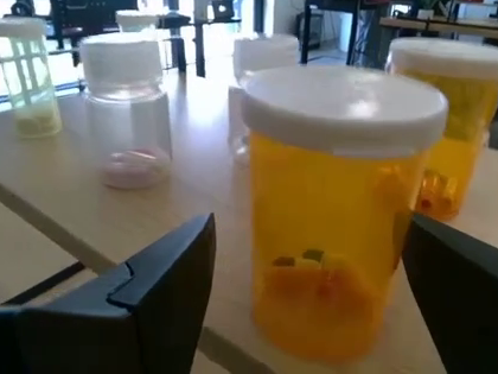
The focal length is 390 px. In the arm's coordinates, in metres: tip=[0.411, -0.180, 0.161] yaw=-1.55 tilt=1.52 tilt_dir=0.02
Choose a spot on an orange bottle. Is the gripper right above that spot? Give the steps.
Orange bottle: at (344, 202)
Where the gripper would land: (313, 225)
Offset right in the picture ≈ 0.002 m
Offset up in the picture ≈ -0.026 m, after correcting for the viewing angle (in raw pixels, the point is above the landing spot)
Picture right, in the arm's axes = (cos(yaw), sin(yaw)) = (cos(-1.55), sin(-1.55)) = (0.021, -1.000)
Picture up, in the arm's axes = (-sin(yaw), cos(yaw)) = (1.000, 0.021)
Move = offset right × picture right + offset up × picture up = 0.002 × (0.021, -1.000) + (-0.026) × (1.000, 0.021) = (-0.026, -0.003) m
Target = tip + move = (0.411, -0.180) + (-0.026, -0.003) = (0.385, -0.183) m
Distance to move = √((-0.026)² + (-0.003)²) = 0.026 m
Lined up (within 0.02 m)? 0.026 ≥ 0.02, so no
